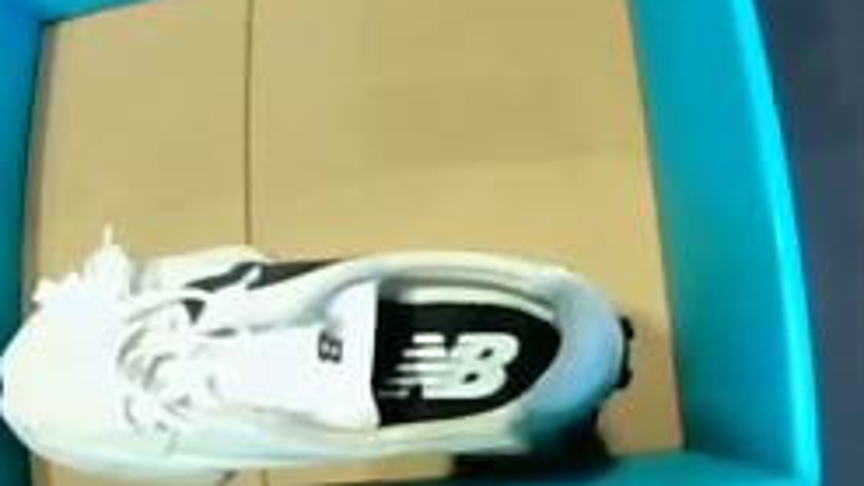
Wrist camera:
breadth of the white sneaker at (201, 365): 73 mm
